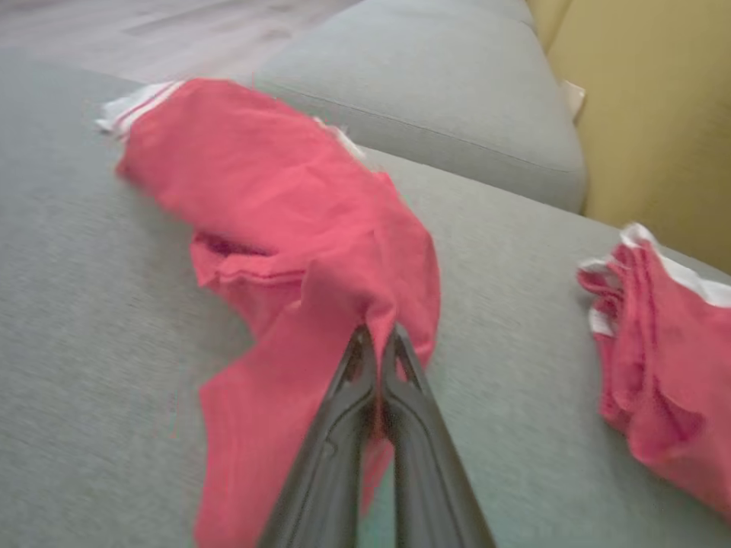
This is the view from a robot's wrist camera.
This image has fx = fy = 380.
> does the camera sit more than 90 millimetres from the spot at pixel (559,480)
Yes.
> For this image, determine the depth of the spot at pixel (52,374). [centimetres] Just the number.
16.1
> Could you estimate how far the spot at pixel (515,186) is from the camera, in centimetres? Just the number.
54.9
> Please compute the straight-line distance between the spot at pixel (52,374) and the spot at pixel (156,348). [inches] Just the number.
1.7
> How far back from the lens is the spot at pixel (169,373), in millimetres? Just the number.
170
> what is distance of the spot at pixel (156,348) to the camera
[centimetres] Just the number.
17.7
